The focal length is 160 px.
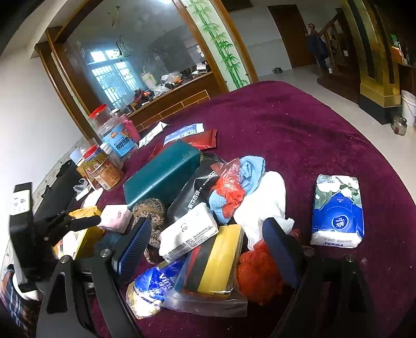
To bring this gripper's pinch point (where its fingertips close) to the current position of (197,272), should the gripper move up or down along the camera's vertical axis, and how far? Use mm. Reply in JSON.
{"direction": "down", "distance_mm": 48}

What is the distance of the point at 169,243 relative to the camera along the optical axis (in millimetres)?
149

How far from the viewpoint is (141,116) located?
3.936ft

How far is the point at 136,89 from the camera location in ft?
4.049

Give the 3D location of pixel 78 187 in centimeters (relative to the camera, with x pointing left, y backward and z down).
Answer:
(92.9, -87.4, 9.0)

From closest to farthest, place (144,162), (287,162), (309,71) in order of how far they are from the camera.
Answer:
1. (287,162)
2. (144,162)
3. (309,71)

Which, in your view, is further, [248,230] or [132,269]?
[248,230]

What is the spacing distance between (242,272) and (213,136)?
0.295 meters

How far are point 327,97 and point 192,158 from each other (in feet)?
8.238

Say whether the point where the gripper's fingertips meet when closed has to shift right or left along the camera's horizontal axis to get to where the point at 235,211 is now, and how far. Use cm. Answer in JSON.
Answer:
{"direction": "right", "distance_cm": 3.0}

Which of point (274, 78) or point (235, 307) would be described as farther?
point (274, 78)

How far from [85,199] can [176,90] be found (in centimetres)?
95.4

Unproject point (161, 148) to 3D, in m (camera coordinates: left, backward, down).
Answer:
(0.121, -0.405, -0.068)

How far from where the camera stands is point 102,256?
62 millimetres

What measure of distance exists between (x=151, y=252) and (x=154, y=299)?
0.198 ft

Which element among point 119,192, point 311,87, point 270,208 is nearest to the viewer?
point 270,208

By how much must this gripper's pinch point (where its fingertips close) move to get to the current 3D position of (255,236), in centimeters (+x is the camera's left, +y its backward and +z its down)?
(-4.5, -1.1, 2.2)

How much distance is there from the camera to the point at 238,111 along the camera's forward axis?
0.425 m

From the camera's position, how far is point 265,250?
0.114 metres

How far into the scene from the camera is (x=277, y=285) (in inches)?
3.66

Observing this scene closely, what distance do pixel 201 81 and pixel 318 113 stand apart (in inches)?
38.85

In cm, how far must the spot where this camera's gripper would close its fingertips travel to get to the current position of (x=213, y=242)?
3.8

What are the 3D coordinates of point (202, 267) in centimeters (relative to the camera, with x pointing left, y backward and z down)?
(0.5, -12.4, 8.2)

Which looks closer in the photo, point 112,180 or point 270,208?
point 270,208

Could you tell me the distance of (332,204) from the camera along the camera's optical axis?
0.374 ft

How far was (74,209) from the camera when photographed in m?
0.455

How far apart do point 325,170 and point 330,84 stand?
116.07 inches
